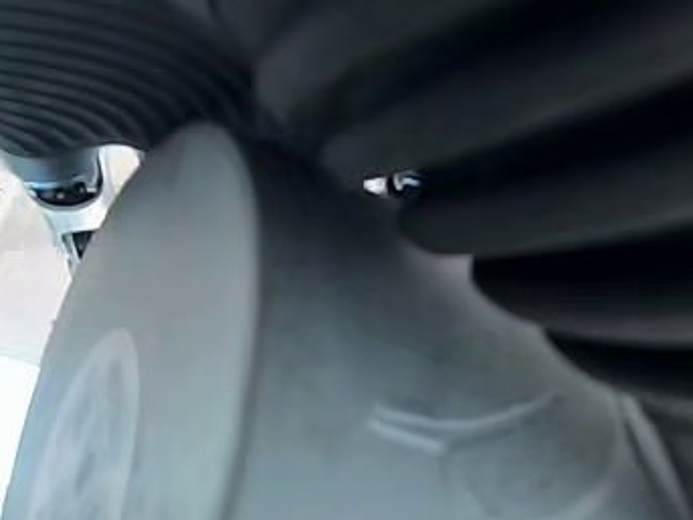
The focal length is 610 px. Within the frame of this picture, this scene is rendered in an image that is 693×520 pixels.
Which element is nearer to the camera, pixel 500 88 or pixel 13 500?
pixel 500 88

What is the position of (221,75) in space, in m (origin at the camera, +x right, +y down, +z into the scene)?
(-0.016, -0.024, 0.081)

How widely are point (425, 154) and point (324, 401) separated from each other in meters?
0.03

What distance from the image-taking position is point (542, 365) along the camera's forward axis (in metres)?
0.08

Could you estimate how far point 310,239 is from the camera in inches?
2.76

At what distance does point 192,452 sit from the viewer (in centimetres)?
6.1

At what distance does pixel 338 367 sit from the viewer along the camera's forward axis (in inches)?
2.61

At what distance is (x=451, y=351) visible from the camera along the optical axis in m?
0.08

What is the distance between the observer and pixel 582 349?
0.243ft

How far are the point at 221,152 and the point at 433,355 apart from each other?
3.6 centimetres

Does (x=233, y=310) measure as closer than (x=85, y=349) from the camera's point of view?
Yes

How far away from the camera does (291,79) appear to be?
0.228 feet

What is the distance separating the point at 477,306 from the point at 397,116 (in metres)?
0.03

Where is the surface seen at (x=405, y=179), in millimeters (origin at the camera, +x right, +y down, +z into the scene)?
(6, -9, 70)

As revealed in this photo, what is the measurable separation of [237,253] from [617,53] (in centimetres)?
3.9

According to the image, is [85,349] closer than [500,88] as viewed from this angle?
No

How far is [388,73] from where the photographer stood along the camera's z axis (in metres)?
0.06

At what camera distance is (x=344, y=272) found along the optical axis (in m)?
0.07

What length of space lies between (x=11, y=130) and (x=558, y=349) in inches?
3.72

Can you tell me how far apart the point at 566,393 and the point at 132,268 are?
0.199 feet

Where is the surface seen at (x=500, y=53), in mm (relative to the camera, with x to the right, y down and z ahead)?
(13, -18, 59)
